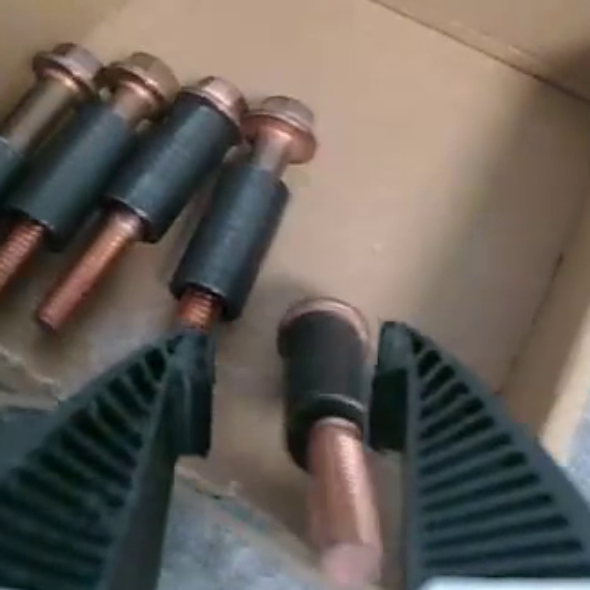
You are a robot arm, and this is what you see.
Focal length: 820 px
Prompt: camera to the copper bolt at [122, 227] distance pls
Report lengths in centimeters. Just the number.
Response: 19.3

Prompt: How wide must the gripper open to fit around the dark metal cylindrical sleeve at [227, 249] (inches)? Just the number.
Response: 0.7

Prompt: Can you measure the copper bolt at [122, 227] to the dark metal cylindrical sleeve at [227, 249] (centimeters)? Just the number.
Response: 2.6

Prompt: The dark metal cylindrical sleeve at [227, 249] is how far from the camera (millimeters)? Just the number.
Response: 188

